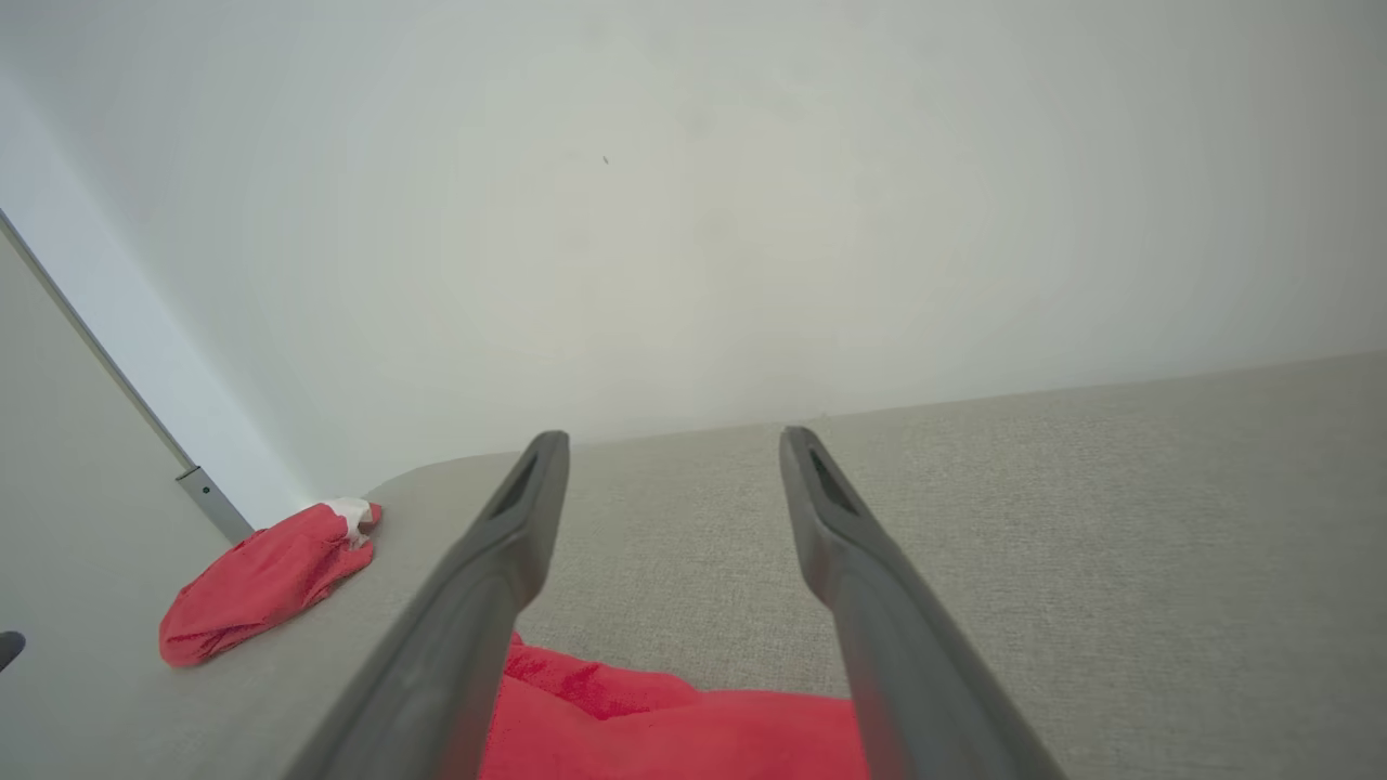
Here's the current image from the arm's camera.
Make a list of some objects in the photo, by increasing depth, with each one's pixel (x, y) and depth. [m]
1. red cloth: [557, 715]; 0.210 m
2. red cloth: [284, 569]; 0.408 m

